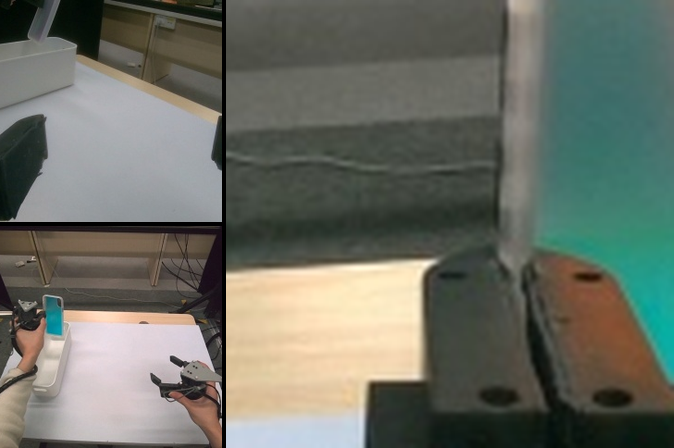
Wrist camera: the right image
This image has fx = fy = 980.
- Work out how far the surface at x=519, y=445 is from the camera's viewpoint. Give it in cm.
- 7.8 cm
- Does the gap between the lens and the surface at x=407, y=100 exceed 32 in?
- yes
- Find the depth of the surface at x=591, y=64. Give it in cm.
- 14.2 cm
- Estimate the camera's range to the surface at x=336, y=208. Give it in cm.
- 152.0 cm
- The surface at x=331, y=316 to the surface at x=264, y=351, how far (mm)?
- 32 mm
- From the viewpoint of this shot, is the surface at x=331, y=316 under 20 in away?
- yes
